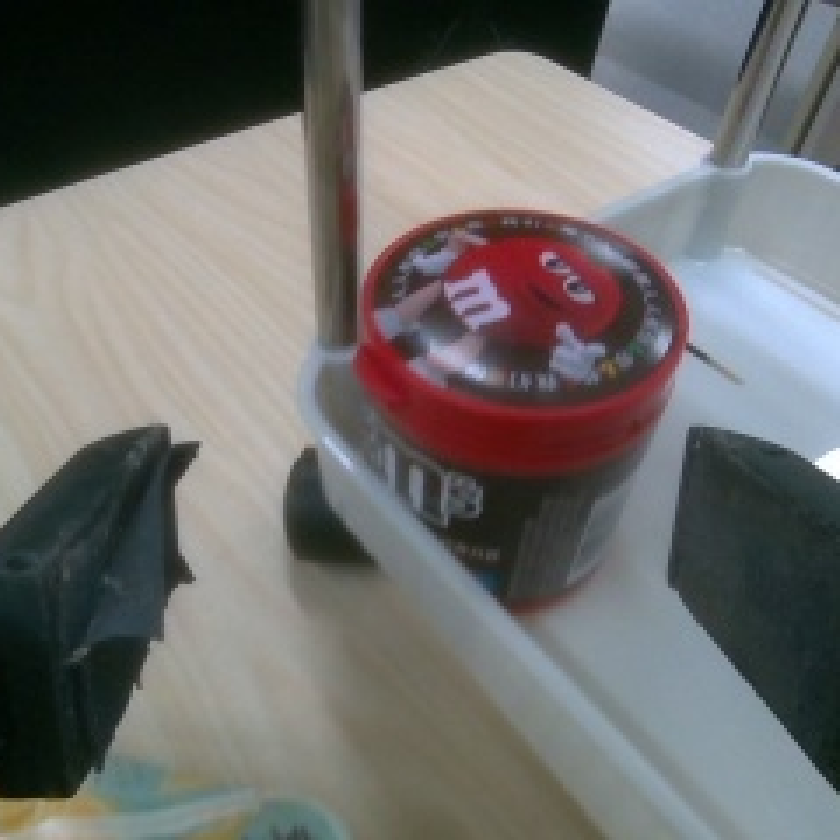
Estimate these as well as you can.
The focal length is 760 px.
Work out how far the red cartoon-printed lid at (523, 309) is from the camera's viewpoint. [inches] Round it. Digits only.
6
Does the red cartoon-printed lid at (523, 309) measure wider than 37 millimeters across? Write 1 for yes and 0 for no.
1
